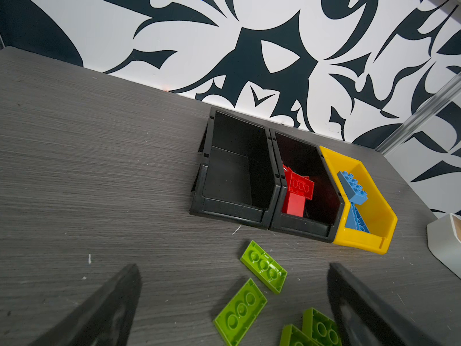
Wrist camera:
Prompt: Is the green brick at [319, 328] more than 20in distant from the gripper fingertips along a straight line?
Response: nope

Prompt: The blue lego at [355, 195] is fixed. To meet it, should the green brick at [319, 328] go farther from the camera or closer to the camera? Reply with one of those two words.
Response: farther

Prompt: Should the gripper move right or left so that it ends up farther from the green lego at [256, 258]?
Response: left

Prompt: Seen from the wrist camera, is moving the yellow container at [377, 213] toward the green lego at [256, 258] a move to the right or to the left?
Response: left

Prompt: Name the horizontal direction in the image that the blue lego at [355, 195] should be moved to align with the gripper.
Response: left

Prompt: Relative to the yellow container at [377, 213], is the green brick at [319, 328] up or down in the image?
Response: down

Prompt: Along the camera's depth axis, is the green brick at [319, 328] farther or closer than the yellow container at [377, 213]?
Response: closer

